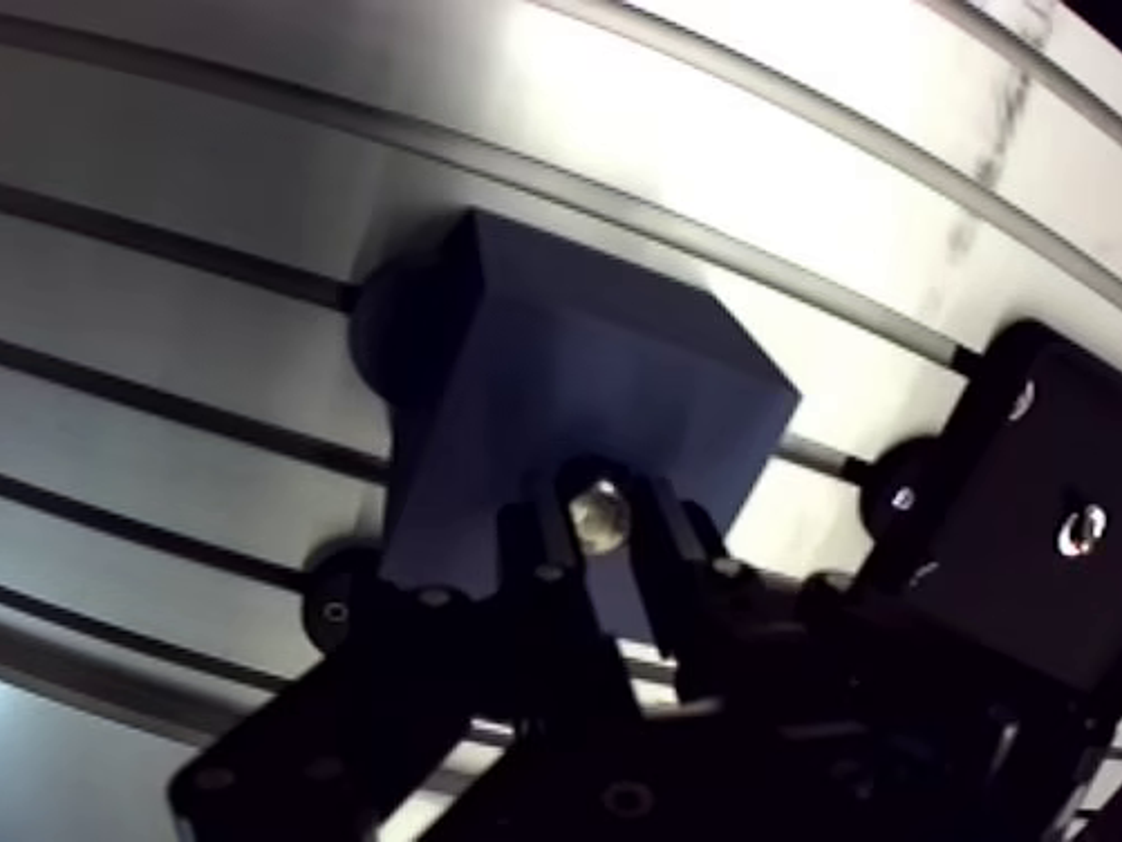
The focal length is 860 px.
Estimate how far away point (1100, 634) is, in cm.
30.4
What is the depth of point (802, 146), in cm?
22.0
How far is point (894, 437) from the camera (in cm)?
26.1
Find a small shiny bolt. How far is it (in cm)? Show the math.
Location: (601, 496)
Edges: (588, 489), (614, 549)
Size in the image = sqrt((614 - 588)^2 + (549 - 489)^2) = 65 px
True size: about 1.4 cm
Depth = focal length * true size / size in the image = 860 * 1.4 / 65 = 18.5 cm
